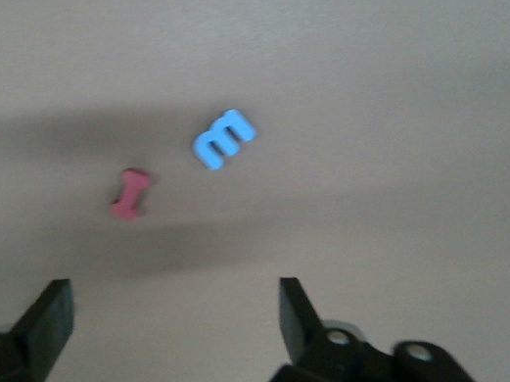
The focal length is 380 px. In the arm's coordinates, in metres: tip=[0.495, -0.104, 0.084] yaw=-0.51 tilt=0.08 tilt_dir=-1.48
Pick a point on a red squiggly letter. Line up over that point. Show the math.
Red squiggly letter: at (129, 194)
Where the gripper would land: (176, 212)
Offset right in the image ≈ -0.029 m
Offset up in the image ≈ 0.016 m
Image right, in the arm's axes = (cos(yaw), sin(yaw)) = (cos(-0.51), sin(-0.51)) = (0.873, -0.488)
Image up, in the arm's axes = (-sin(yaw), cos(yaw)) = (0.488, 0.873)
Move = offset right × image right + offset up × image up = -0.029 × (0.873, -0.488) + 0.016 × (0.488, 0.873) = (-0.018, 0.028) m
New position = tip + move = (0.495, -0.104) + (-0.018, 0.028) = (0.477, -0.076) m
Length of the move = √((-0.018)² + 0.028²) = 0.033 m
Lined up before moving (within 0.02 m)? 0.033 ≥ 0.02, so no
